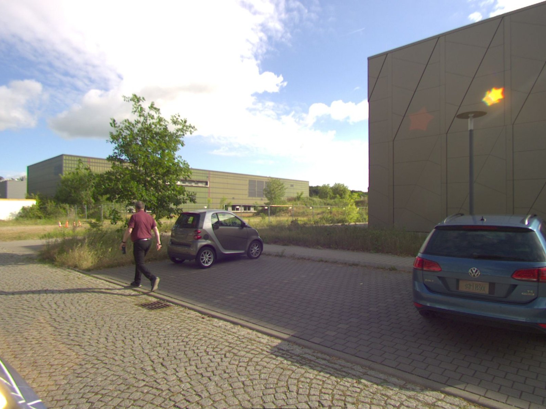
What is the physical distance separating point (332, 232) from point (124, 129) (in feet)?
26.7

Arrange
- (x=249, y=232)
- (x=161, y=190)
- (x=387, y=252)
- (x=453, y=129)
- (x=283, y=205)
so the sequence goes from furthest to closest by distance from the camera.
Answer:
(x=283, y=205)
(x=453, y=129)
(x=161, y=190)
(x=387, y=252)
(x=249, y=232)

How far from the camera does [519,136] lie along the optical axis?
14.8 meters

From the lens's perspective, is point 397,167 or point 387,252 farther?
point 397,167

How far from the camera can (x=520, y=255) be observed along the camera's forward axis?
3562 mm

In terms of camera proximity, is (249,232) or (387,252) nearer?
(249,232)

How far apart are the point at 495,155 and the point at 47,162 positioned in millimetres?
69034

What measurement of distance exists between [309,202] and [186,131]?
2585 inches

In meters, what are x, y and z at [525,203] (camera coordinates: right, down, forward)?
(10.98, -0.02, 14.66)

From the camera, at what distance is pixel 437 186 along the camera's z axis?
1705 cm

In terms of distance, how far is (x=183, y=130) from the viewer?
12.2 meters

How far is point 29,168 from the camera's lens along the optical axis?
70589 mm

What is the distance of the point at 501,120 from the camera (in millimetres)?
15294

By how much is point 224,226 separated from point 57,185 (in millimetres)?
48470

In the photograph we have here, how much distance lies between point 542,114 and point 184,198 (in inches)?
606

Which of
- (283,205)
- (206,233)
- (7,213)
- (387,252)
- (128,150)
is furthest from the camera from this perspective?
(283,205)

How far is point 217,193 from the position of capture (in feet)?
259

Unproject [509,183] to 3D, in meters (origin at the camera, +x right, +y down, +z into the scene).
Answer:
(10.56, -0.92, 15.04)

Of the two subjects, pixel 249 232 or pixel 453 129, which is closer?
pixel 249 232

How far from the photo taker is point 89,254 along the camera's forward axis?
32.9ft

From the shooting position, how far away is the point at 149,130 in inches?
474

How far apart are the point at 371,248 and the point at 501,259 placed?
789 cm

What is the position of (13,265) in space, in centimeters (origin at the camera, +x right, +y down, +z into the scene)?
(-753, 173, 999)
